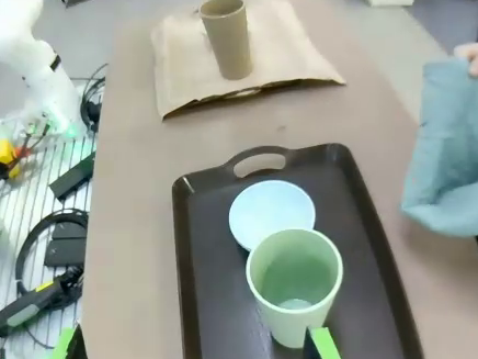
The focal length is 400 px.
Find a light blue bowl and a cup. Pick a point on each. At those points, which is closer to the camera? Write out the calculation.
Light blue bowl: pixel (270, 206), depth: about 52.9 cm
Cup: pixel (224, 15), depth: about 65.2 cm
Comparison: 52.9 < 65.2
Answer: light blue bowl
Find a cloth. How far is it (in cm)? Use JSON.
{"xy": [455, 193], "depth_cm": 40.9}
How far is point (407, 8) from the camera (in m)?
2.030
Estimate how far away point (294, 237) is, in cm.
38.8
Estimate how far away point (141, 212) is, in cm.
67.3
